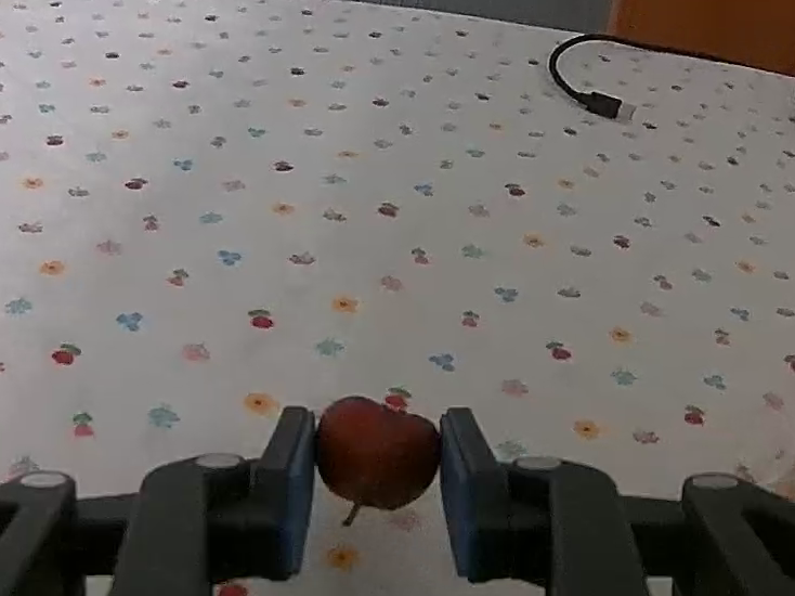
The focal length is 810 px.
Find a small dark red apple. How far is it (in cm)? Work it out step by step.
Position in the image: (375, 453)
Edges: (378, 402), (378, 508)
Span in pixels = 508 - 402 = 106 px
Physical span ≈ 2.0 cm
Distance = focal length · physical span / span in pixels = 810 · 2.0 / 106 = 15.3 cm
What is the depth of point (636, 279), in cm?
27.6
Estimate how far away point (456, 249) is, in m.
0.274
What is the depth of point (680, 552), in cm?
9.3
